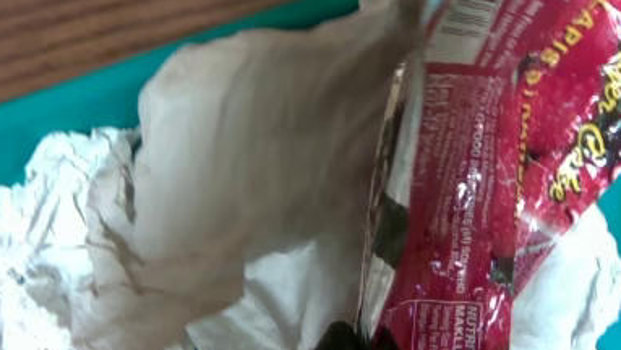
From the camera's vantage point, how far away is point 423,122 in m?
0.08

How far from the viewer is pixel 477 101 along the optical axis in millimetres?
82

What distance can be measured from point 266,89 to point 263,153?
0.52 inches

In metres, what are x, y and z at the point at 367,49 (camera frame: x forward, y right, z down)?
(0.102, 0.011, -0.025)

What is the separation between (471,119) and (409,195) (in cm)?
1.6

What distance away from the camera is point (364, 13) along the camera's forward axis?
0.10 metres

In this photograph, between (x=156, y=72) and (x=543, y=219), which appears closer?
(x=543, y=219)

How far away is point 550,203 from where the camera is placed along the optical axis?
0.09m

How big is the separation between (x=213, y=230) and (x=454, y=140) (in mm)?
59

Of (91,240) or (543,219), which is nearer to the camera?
(543,219)

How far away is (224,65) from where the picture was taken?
0.344 ft

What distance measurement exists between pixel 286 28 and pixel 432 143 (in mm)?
49

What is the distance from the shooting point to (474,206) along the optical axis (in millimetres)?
83

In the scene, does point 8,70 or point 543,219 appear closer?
point 543,219

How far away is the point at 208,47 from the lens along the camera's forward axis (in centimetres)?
10.5

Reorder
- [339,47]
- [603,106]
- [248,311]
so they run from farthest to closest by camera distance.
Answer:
[248,311] > [339,47] > [603,106]

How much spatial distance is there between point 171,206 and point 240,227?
0.051 feet

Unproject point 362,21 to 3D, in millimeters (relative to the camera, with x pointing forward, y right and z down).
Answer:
(101, 10, -30)

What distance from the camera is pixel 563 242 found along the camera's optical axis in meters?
0.11

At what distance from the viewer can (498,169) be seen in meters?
0.08

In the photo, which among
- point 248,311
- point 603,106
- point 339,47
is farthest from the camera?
point 248,311

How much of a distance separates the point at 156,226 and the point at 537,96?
83 mm

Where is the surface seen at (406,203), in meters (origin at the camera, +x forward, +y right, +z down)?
(0.086, 0.016, 0.005)
